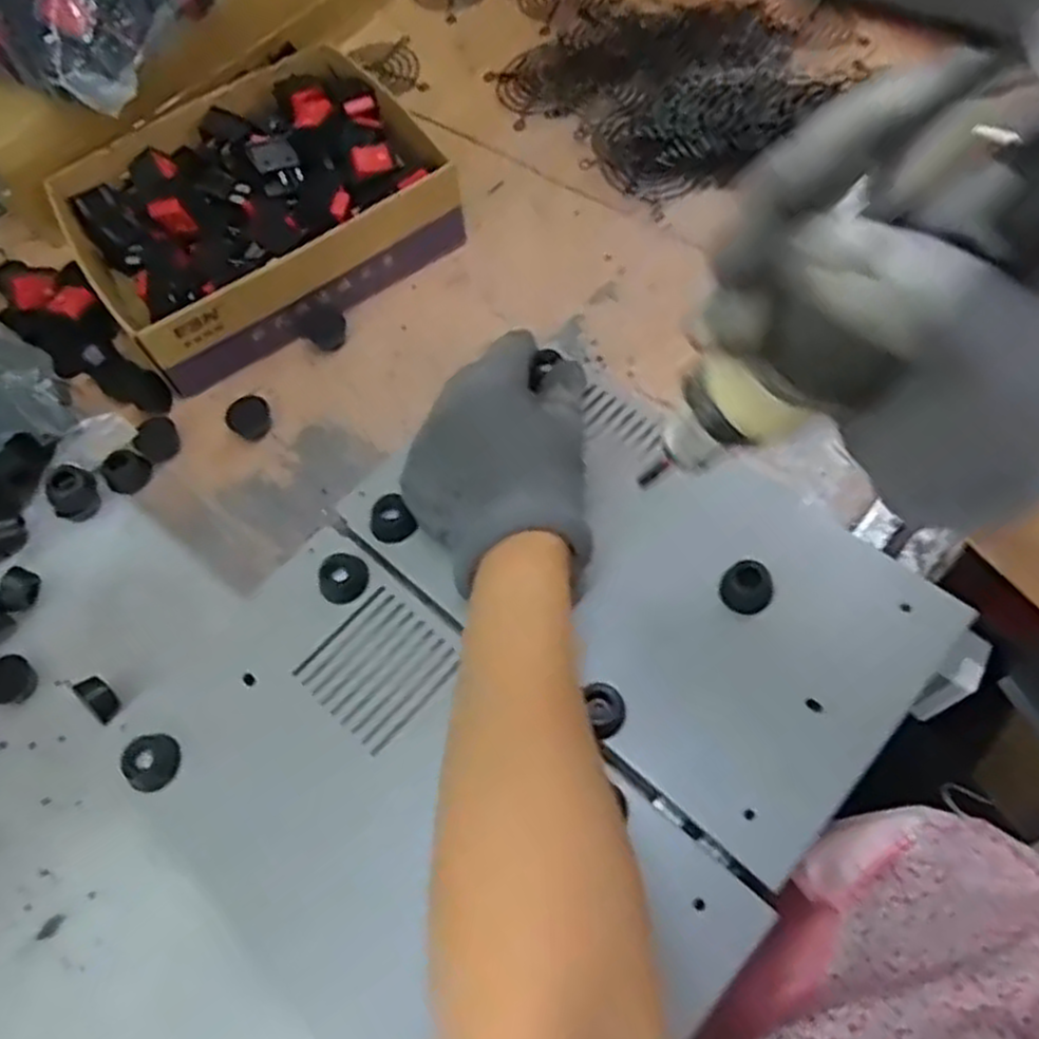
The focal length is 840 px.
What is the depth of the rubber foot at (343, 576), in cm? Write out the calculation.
Endpoints: (343, 552), (343, 604)
Actual size ≈ 2.6 cm
Apparent size = 604 - 552 = 52 px
Distance from the camera = focal length · actual size / apparent size = 840 · 2.6 / 52 = 42.0 cm
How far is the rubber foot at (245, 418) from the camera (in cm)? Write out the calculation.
Endpoints: (224, 420), (272, 420)
Actual size ≈ 2.8 cm
Apparent size = 272 - 224 = 48 px
Distance from the camera = focal length · actual size / apparent size = 840 · 2.8 / 48 = 49.0 cm
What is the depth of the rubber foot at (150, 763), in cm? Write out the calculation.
Endpoints: (119, 763), (180, 763)
Actual size ≈ 2.8 cm
Apparent size = 180 - 119 = 61 px
Distance from the camera = focal length · actual size / apparent size = 840 · 2.8 / 61 = 38.6 cm
